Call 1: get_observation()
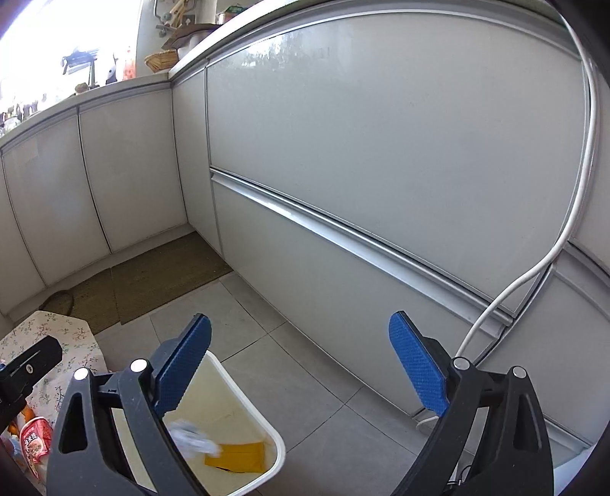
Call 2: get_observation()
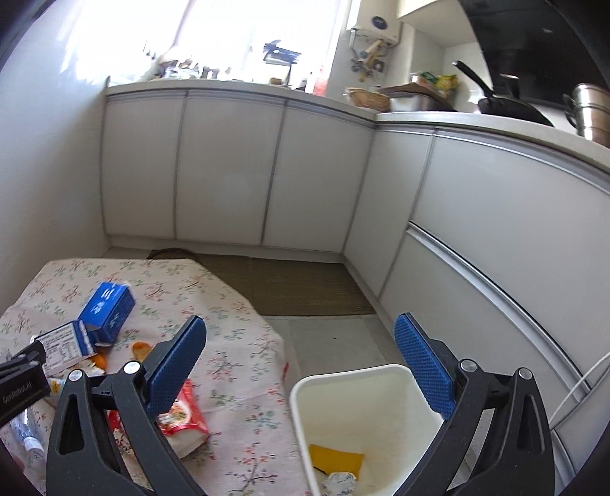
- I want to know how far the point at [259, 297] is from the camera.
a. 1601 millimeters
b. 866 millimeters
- b. 866 millimeters
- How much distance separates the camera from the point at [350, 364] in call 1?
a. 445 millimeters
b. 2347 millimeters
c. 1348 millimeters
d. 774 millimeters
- a. 445 millimeters
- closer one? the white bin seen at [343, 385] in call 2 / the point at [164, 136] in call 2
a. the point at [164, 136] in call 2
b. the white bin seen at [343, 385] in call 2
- b. the white bin seen at [343, 385] in call 2
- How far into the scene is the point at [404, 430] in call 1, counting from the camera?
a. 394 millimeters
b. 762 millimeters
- a. 394 millimeters
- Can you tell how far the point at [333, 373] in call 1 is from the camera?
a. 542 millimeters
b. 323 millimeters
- a. 542 millimeters
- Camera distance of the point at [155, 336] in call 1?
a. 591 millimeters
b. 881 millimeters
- a. 591 millimeters
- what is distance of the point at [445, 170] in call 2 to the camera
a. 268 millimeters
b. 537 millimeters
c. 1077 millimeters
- b. 537 millimeters
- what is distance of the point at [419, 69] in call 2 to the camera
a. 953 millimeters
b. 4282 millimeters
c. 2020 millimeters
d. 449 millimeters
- a. 953 millimeters
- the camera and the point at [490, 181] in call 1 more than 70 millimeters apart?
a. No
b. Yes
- b. Yes
